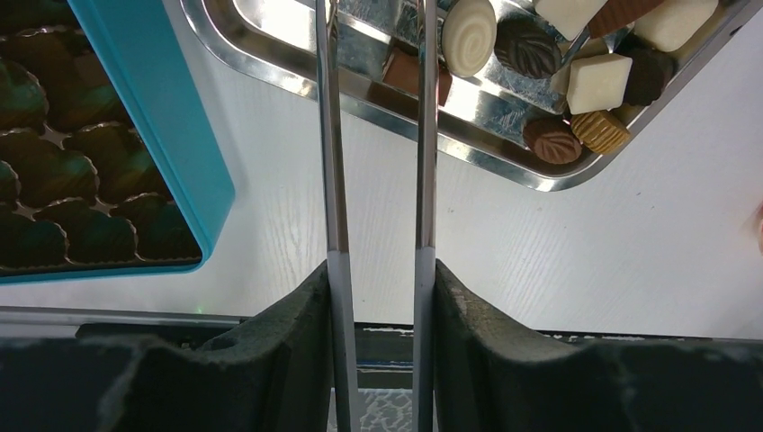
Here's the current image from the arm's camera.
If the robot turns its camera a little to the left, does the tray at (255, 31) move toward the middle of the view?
yes
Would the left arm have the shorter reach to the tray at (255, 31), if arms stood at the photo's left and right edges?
yes
